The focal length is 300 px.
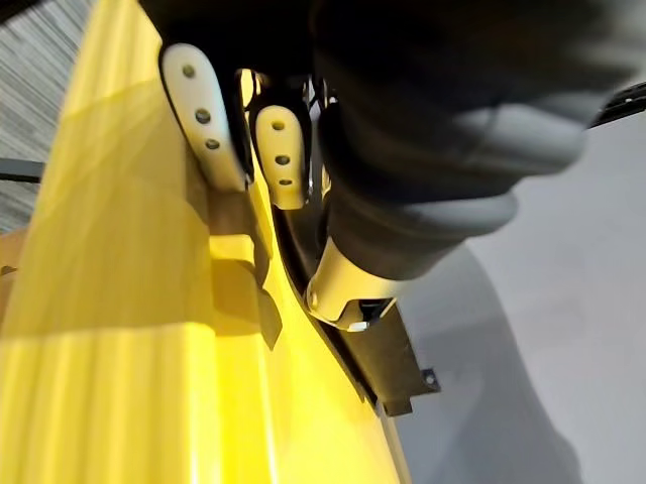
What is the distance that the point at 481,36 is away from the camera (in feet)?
0.139

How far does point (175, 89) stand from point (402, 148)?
0.196 feet

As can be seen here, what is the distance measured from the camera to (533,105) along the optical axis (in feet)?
0.158

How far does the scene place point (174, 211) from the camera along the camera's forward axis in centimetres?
8.4

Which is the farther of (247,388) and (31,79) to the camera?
(31,79)

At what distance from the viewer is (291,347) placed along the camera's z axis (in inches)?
4.17

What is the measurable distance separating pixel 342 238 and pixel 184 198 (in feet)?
0.157

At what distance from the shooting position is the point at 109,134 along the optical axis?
96 mm

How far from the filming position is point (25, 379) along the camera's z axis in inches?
2.43

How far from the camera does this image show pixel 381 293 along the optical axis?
0.284ft

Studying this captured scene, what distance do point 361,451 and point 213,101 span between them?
0.592 feet

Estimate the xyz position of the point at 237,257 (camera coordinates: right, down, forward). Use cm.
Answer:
(-2.8, 0.2, 9.1)

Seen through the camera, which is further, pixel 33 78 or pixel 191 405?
pixel 33 78

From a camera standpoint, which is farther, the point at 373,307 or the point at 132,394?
the point at 373,307

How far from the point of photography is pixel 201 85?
7.6cm

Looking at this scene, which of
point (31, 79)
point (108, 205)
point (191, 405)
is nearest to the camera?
point (191, 405)

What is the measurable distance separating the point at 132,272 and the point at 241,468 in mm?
51

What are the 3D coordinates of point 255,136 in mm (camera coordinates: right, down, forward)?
(-22, -33, 88)

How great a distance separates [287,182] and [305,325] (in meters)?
0.066

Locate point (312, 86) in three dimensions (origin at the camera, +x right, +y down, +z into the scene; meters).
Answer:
(-0.006, -0.047, 0.088)

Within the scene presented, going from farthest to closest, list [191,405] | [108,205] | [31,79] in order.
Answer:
[31,79]
[108,205]
[191,405]

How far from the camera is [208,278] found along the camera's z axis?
81 millimetres

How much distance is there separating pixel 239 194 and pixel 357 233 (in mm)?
52
